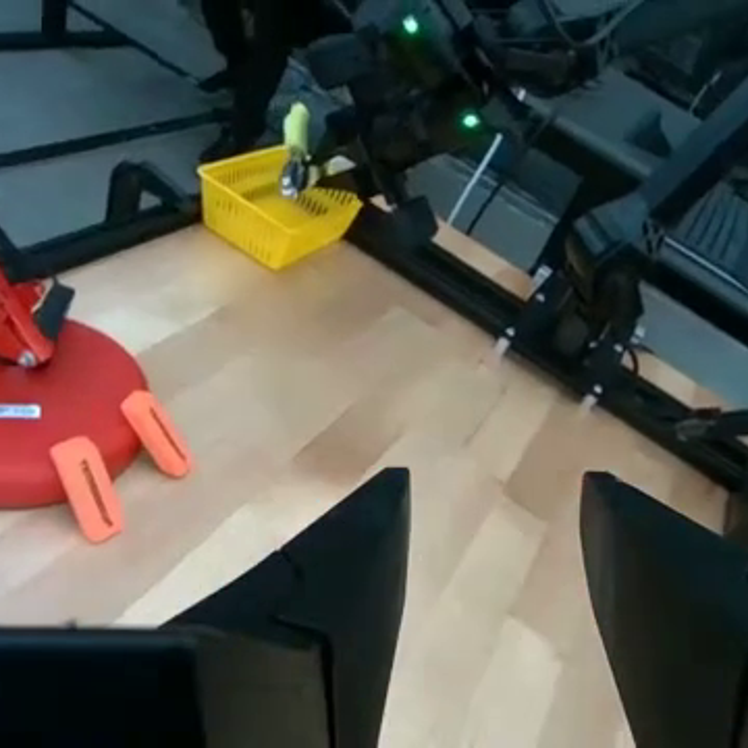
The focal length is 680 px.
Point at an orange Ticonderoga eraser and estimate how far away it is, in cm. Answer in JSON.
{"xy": [84, 476], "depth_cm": 37.6}
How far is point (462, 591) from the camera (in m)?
0.462
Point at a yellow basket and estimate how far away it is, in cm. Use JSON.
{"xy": [264, 225], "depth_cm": 61.4}
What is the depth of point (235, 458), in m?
0.468
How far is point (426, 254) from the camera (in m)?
0.773
